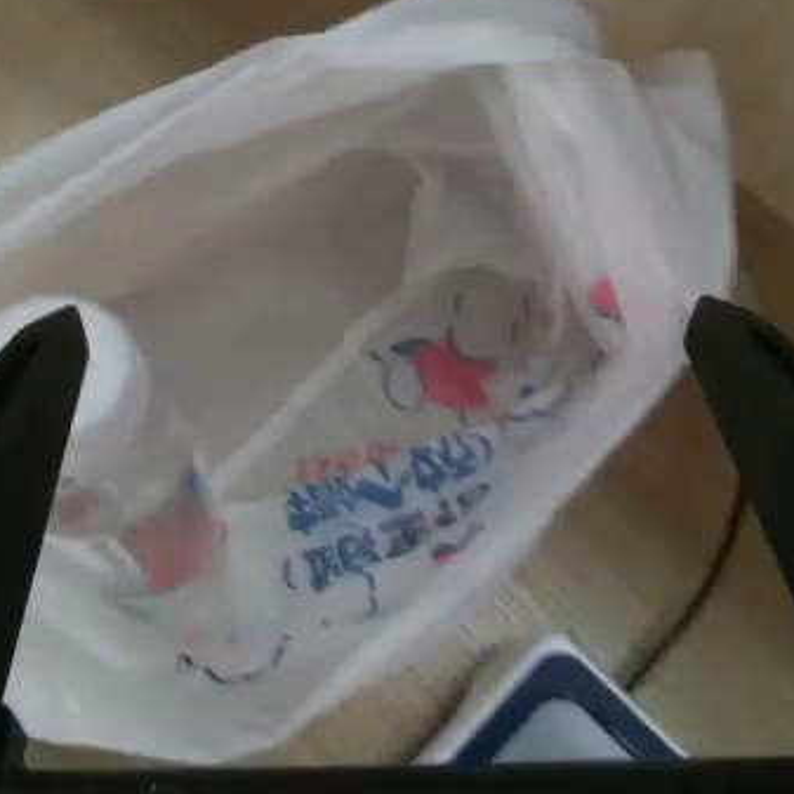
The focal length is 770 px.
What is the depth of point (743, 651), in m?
0.33
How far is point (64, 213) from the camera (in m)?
0.28
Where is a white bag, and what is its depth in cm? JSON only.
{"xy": [397, 225], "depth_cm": 41.7}
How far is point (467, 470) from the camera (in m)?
0.35
